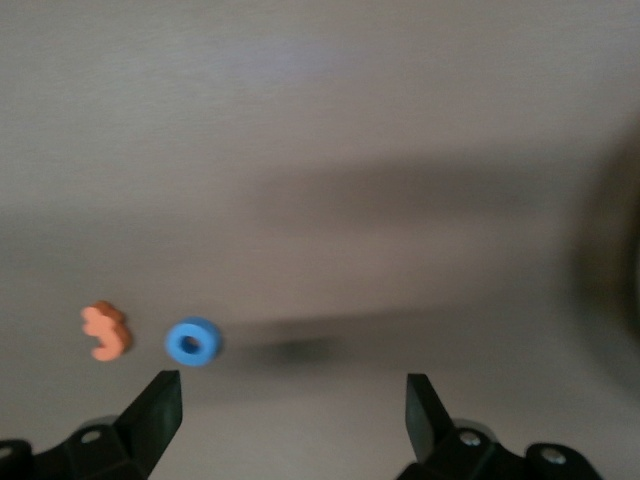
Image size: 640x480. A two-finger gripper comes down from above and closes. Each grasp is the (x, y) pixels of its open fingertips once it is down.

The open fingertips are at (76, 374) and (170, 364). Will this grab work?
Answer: No

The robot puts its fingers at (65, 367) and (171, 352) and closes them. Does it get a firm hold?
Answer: No

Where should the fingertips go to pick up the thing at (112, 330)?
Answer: [[76, 328], [146, 326]]

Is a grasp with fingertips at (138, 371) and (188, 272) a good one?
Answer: No

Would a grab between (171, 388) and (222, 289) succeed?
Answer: Yes

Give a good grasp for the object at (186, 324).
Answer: [[156, 316], [232, 364]]

